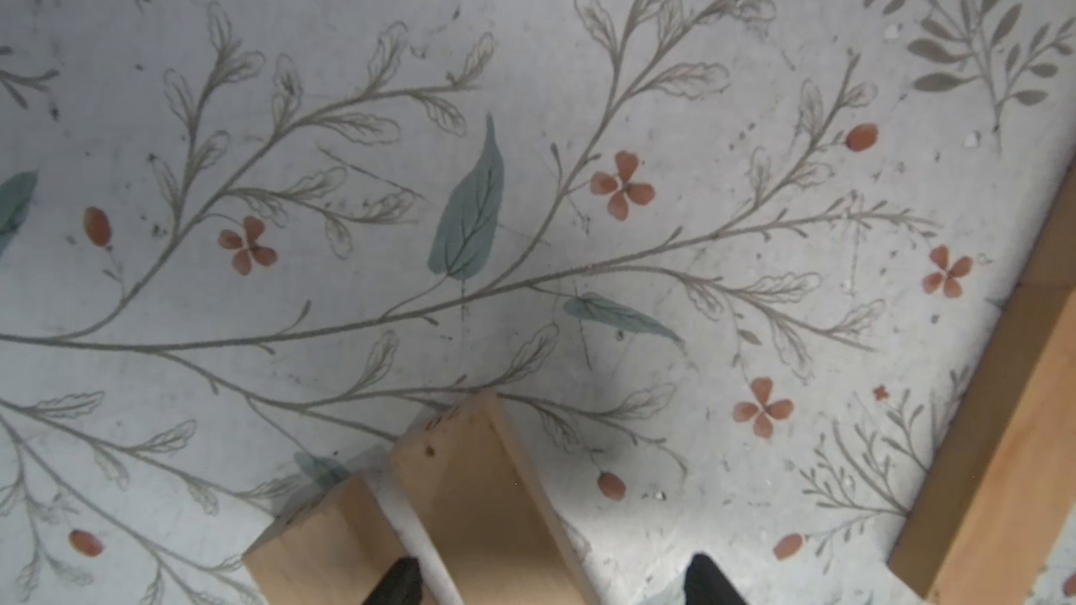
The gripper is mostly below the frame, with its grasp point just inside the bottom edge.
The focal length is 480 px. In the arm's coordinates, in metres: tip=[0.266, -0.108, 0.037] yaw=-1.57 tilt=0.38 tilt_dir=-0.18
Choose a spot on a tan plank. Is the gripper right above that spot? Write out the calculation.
Tan plank: pixel (462, 464)
Where the gripper would land: (546, 550)
Error right in the image ≈ -0.018 m
Error up in the image ≈ 0.019 m
Image right, in the arm's axes = (cos(yaw), sin(yaw)) = (cos(-1.57), sin(-1.57)) = (0.001, -1.000)
Image up, in the arm's axes = (-sin(yaw), cos(yaw)) = (1.000, 0.001)
Move = error right · image right + error up · image up = -0.018 · (0.001, -1.000) + 0.019 · (1.000, 0.001) = (0.019, 0.018) m
New position = tip + move = (0.266, -0.108) + (0.019, 0.018) = (0.285, -0.090) m
Length of the move = √(0.019² + 0.018²) = 0.026 m
Lined up (within 0.02 m)? 0.026 ≥ 0.02, so no
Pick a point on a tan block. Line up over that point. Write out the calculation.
Tan block: pixel (1068, 350)
Where the gripper would land: (546, 550)
Error right in the image ≈ 0.116 m
Error up in the image ≈ 0.041 m
Image right, in the arm's axes = (cos(yaw), sin(yaw)) = (cos(-1.57), sin(-1.57)) = (0.001, -1.000)
Image up, in the arm's axes = (-sin(yaw), cos(yaw)) = (1.000, 0.001)
Move = error right · image right + error up · image up = 0.116 · (0.001, -1.000) + 0.041 · (1.000, 0.001) = (0.041, -0.116) m
New position = tip + move = (0.266, -0.108) + (0.041, -0.116) = (0.307, -0.224) m
Length of the move = √(0.041² + (-0.116)²) = 0.123 m
Lined up to begin with (within 0.02 m)? 0.123 ≥ 0.02, so no
